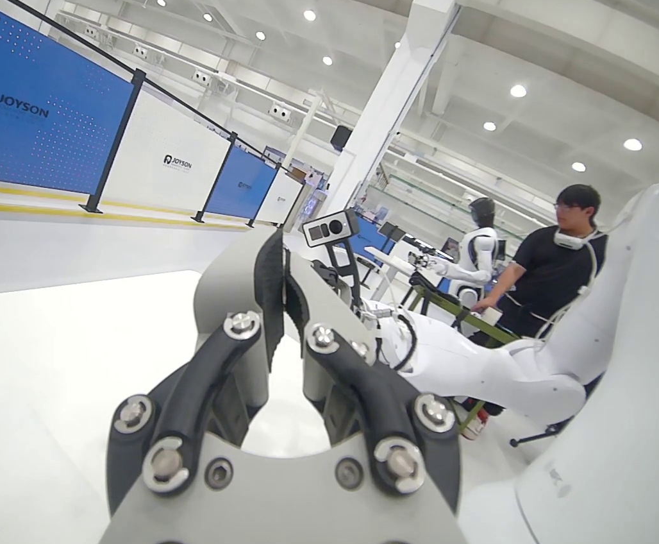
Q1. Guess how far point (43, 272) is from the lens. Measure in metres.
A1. 1.31 m

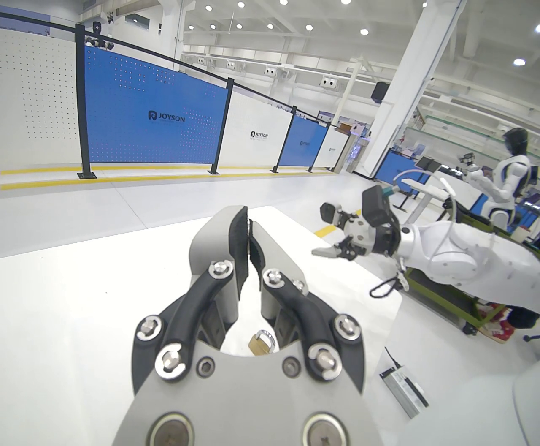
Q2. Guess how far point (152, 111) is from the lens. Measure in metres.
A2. 1.88 m

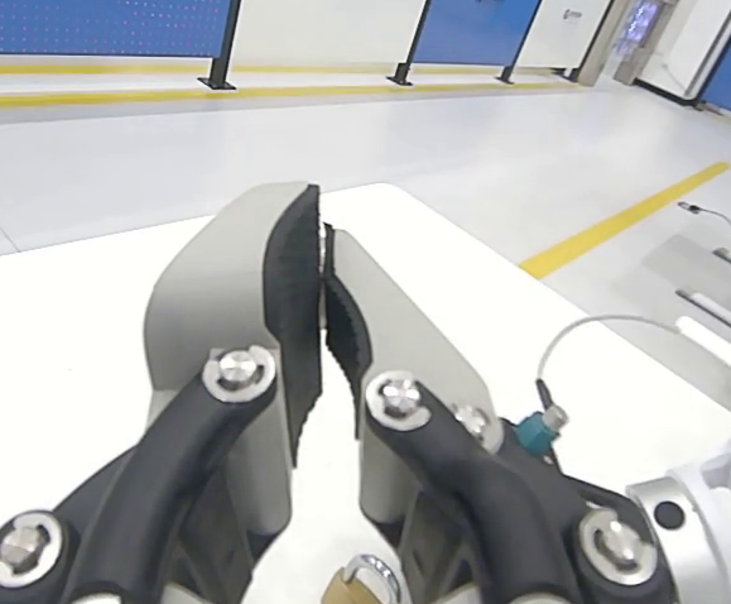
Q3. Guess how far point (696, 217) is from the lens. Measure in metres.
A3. 3.31 m

